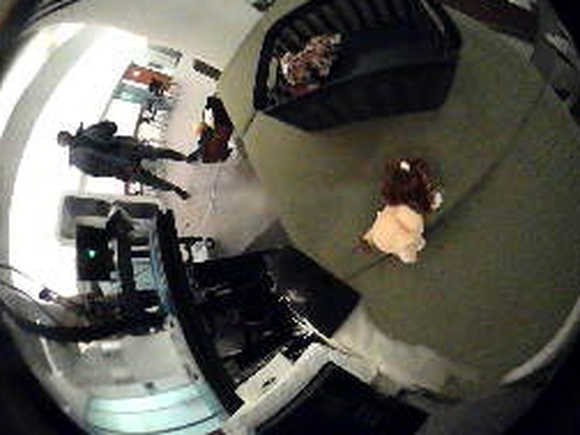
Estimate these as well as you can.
farther of the surface at (235, 187) and the surface at (302, 37) ... the surface at (235, 187)
estimated depth of the surface at (157, 60) ... 390.5cm
the surface at (275, 298) depth ... 64.5cm
the surface at (367, 199) depth (from camera) ... 31.5cm
the surface at (288, 37) distance from viewpoint ... 30.9cm
viewer distance to the surface at (231, 233) ... 150.5cm
the surface at (367, 199) / the surface at (288, 37) distance ... 47.1cm
